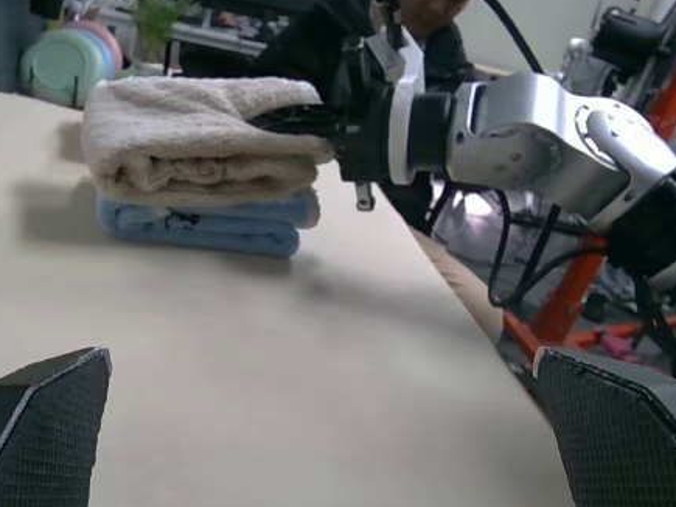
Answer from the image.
The maximum extent of the towel at x=168, y=142 is roughly 0.154 meters.
